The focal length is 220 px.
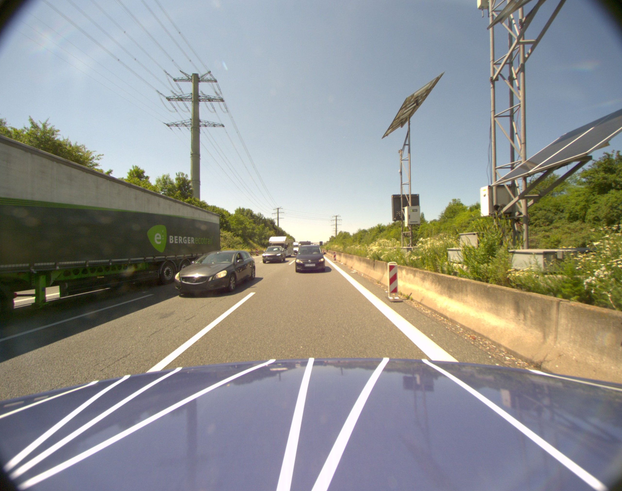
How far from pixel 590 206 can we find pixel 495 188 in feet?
95.2

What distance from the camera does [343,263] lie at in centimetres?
1861

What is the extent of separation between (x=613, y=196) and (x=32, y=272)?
1435 inches

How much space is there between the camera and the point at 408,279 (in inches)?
245

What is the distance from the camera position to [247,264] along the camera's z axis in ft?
31.8

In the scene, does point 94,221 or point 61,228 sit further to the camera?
point 94,221

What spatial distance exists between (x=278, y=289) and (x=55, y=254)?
6.13 m

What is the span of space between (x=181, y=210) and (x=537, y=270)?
12.4m

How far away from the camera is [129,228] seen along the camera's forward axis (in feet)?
25.2

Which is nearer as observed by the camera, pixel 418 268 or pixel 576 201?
pixel 418 268

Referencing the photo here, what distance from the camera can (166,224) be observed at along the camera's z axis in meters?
9.67

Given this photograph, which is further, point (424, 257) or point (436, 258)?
point (424, 257)

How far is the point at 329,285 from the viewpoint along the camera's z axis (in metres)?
9.02

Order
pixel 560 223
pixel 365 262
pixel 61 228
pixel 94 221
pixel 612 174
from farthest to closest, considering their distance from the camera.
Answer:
pixel 560 223 → pixel 612 174 → pixel 365 262 → pixel 94 221 → pixel 61 228

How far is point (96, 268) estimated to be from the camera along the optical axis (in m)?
6.43

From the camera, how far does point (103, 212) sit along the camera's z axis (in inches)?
266

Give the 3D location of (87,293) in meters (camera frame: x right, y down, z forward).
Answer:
(-6.27, 1.35, 6.22)

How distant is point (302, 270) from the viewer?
40.6 feet

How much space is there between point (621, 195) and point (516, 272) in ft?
96.4

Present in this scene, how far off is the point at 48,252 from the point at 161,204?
4469 mm

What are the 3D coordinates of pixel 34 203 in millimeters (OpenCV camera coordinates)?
(-6294, -945, 5069)

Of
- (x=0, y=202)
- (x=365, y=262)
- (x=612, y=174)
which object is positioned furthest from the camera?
(x=612, y=174)

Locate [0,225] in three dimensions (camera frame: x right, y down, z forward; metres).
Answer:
(-6.23, -0.41, 4.47)
